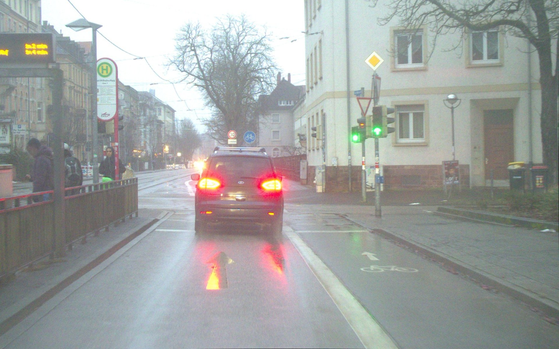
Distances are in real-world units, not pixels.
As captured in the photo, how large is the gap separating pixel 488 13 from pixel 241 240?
15.6m

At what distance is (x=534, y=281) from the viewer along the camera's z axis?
11.8 meters

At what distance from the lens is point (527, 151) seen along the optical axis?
126 feet

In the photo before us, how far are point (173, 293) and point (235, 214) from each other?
8387mm

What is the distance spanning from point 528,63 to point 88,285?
29263 millimetres

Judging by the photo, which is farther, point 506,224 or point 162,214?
point 162,214

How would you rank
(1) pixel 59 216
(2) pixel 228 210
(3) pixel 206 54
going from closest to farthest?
(1) pixel 59 216 → (2) pixel 228 210 → (3) pixel 206 54

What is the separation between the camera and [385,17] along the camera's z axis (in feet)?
132

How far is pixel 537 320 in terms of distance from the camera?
9.62 metres

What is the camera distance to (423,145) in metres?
39.8

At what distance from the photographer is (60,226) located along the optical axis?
44.8ft

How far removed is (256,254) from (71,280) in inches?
188

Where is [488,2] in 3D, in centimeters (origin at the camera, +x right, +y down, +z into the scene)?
(818, -651, 3875)

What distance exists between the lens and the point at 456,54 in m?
39.3

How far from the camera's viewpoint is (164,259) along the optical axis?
15.0 metres

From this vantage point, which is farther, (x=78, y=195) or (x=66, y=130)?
(x=78, y=195)

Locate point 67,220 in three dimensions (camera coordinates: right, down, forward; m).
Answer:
(-2.99, 0.70, 14.16)

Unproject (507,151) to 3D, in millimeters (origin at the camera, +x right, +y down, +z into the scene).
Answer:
(9064, -752, 39268)

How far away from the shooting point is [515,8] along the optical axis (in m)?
38.3

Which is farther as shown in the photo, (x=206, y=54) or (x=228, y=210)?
(x=206, y=54)

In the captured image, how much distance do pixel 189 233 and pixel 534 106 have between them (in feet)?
69.5

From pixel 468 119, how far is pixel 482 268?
2647 cm

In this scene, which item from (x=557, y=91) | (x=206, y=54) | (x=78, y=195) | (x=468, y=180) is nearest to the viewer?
(x=78, y=195)
